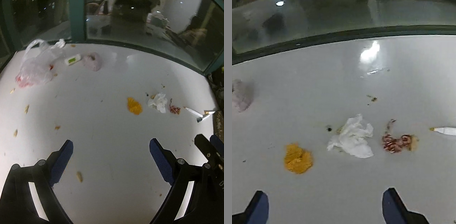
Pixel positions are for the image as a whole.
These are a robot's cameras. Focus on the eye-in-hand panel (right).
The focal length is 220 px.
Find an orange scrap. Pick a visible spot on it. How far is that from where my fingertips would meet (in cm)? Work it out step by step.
Where the fingertips would meet: pixel (326, 202), depth ~ 12.9 cm
Orange scrap: pixel (298, 158), depth ~ 33.6 cm
Ahead = object depth - fingertip depth = 33.6 - 12.9 = 20.7 cm
Right of the fingertips ~ -4.1 cm
Down from the fingertips ~ -1.1 cm
Total distance = sqrt(ahead**2 + right**2 + down**2) = sqrt(20.7**2 + (-4.1)**2 + (-1.1)**2) = 21.1 cm
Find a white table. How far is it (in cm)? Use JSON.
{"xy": [398, 83], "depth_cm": 38.8}
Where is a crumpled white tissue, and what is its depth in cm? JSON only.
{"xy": [354, 137], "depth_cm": 32.4}
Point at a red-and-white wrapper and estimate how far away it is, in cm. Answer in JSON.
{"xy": [398, 143], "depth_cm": 31.5}
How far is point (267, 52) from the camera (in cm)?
55.6
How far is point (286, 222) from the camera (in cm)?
28.0
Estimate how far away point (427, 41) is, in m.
0.455
